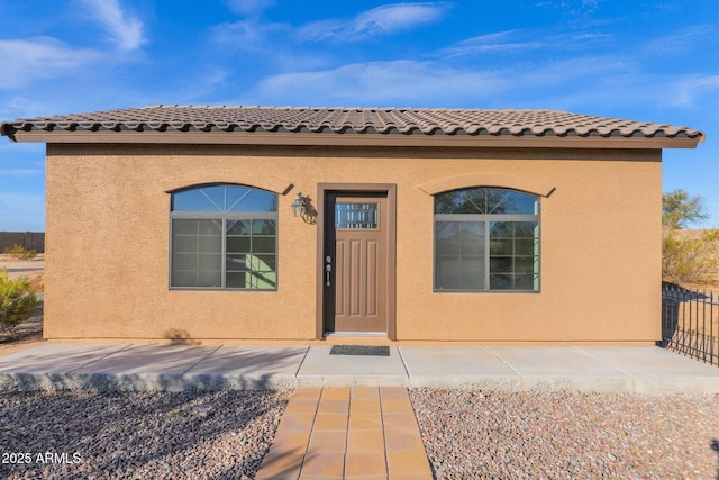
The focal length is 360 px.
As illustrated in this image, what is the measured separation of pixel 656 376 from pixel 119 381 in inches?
273

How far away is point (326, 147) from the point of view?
246 inches

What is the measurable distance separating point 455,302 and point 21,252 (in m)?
35.0

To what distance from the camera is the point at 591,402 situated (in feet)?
14.0

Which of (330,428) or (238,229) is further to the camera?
(238,229)

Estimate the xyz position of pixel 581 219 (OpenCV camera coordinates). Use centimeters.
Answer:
(387, -35, 622)

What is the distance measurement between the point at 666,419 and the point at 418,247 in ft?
12.4

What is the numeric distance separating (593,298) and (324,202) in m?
4.94

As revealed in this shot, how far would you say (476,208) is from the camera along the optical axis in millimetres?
6328

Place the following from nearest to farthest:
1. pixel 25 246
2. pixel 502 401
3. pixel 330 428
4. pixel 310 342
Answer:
pixel 330 428
pixel 502 401
pixel 310 342
pixel 25 246

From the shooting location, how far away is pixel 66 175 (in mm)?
6203

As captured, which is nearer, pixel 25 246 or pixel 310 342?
pixel 310 342

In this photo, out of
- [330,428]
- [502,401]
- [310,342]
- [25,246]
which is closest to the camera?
[330,428]

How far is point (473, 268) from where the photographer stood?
628cm

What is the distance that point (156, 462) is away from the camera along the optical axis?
3086 millimetres

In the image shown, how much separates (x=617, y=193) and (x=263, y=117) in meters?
6.90

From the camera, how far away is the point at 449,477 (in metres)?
2.90

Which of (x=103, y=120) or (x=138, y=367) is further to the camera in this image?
(x=103, y=120)

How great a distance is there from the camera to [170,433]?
354cm

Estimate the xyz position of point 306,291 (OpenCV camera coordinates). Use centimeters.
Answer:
(-93, 90, 621)

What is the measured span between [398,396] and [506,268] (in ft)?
10.5

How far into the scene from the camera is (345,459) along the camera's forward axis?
3.13 meters

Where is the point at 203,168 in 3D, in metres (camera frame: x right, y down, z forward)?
(-2.72, -1.26, 6.24)
